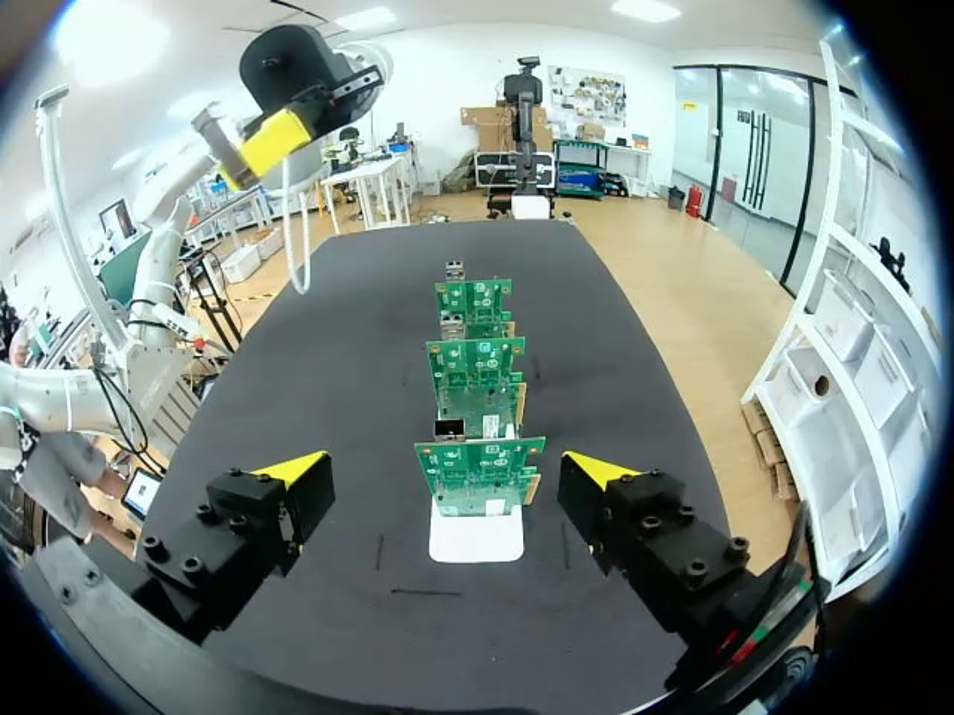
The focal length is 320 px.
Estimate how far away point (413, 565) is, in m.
0.218
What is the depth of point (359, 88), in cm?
15.4
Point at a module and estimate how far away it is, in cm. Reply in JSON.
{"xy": [485, 477], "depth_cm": 17.6}
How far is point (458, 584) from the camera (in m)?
0.203
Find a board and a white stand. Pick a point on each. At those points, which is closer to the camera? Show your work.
Board: pixel (471, 301), depth ≈ 27.2 cm
White stand: pixel (462, 539), depth ≈ 23.0 cm
Comparison: 23.0 < 27.2
Closer to the camera: white stand
